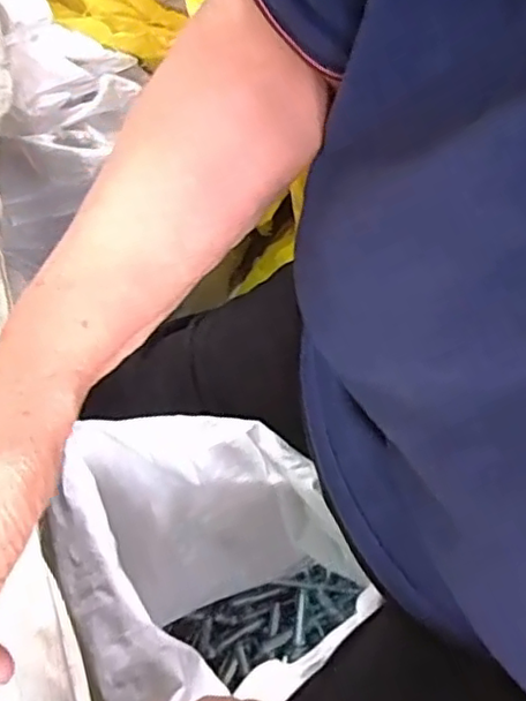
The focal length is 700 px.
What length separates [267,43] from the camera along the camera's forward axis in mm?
308

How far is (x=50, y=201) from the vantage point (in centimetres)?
74.2

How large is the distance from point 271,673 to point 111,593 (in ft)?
0.382

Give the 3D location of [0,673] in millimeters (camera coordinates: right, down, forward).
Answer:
(-100, 120, 299)

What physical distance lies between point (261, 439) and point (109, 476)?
120 mm

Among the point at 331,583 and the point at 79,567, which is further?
the point at 331,583

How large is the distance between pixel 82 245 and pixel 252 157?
0.087 m

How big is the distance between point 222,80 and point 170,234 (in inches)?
3.03

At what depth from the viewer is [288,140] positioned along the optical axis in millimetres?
321

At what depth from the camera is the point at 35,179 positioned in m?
0.717

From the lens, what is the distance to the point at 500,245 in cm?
23.3

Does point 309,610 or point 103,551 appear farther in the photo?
point 309,610

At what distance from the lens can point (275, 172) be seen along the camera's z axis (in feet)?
1.073

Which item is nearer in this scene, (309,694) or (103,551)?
(309,694)

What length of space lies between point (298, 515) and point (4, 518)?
0.397m

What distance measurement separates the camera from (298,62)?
309 mm

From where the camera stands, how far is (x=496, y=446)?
25.9 cm

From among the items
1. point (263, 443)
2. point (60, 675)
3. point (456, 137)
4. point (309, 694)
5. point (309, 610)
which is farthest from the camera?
point (309, 610)

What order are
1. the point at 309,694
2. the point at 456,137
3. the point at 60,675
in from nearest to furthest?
the point at 456,137
the point at 60,675
the point at 309,694

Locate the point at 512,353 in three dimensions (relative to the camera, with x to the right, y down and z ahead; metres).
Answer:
(0.085, -0.001, 0.236)

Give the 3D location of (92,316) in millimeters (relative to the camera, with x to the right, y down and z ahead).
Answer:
(-68, -16, 284)

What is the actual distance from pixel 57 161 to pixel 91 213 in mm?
462

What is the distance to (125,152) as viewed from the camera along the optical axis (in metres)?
0.308
